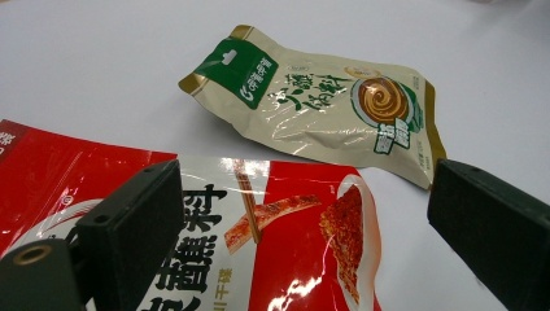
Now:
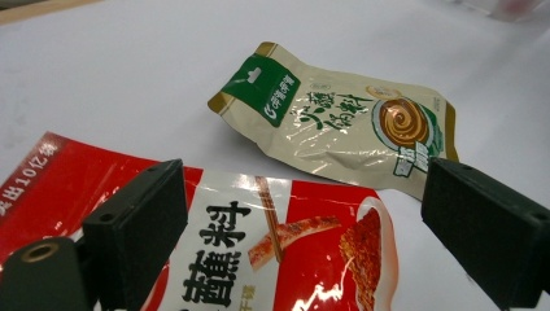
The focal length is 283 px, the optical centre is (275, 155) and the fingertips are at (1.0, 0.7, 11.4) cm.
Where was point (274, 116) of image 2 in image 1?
[251, 98]
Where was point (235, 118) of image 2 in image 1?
[209, 99]
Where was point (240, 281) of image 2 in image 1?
[216, 265]
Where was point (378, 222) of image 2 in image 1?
[359, 199]
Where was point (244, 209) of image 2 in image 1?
[220, 192]
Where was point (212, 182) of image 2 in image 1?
[186, 166]
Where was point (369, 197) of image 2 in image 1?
[349, 175]
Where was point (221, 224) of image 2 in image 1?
[196, 209]
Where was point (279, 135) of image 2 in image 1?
[256, 117]
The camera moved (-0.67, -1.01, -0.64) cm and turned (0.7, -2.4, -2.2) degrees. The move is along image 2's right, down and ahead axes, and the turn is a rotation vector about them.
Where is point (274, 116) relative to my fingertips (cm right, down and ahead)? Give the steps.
Same point in image 1: (251, 98)
Lens distortion: small
With the camera's turn undone = (251, 98) rotated by (-0.7, 2.4, 2.2) degrees = (265, 101)
Disparity in y = 101 - 116 = -15 px
Pixels from centre = 101 - 155 = -54 px
Depth = (focal length * move down - pixels from centre * move ahead) / disparity = (283 * (-1.01) - (-54) * (-0.64)) / (-15) = (-285.83 - 34.56) / (-15) = -320.39 / (-15) = 21.4 cm
Right of the camera = (x - centre x) * depth / focal length = (274 - 275) * 21.4 / 283 = -0.1 cm
Down from the camera = (y - centre y) * depth / focal length = (116 - 155) * 21.4 / 283 = -2.9 cm
Offset = (right, down, depth) - fingertips = (-0.1, -2.9, 21.4) - (1.0, 0.7, 11.4) = (-1.1, -3.6, 10.0) cm
Between the fingers? no
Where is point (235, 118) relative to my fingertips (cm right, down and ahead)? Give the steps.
Same point in image 1: (209, 99)
Lens distortion: small
With the camera's turn undone = (209, 99) rotated by (-0.7, 2.4, 2.2) degrees = (224, 101)
Disparity in y = 101 - 118 = -17 px
Pixels from centre = 101 - 155 = -54 px
Depth = (focal length * move down - pixels from centre * move ahead) / disparity = (283 * (-1.01) - (-54) * (-0.64)) / (-17) = (-285.83 - 34.56) / (-17) = -320.39 / (-17) = 18.8 cm
Right of the camera = (x - centre x) * depth / focal length = (235 - 275) * 18.8 / 283 = -2.7 cm
Down from the camera = (y - centre y) * depth / focal length = (118 - 155) * 18.8 / 283 = -2.5 cm
Offset = (right, down, depth) - fingertips = (-2.7, -2.5, 18.8) - (1.0, 0.7, 11.4) = (-3.7, -3.2, 7.4) cm
Between the fingers? no
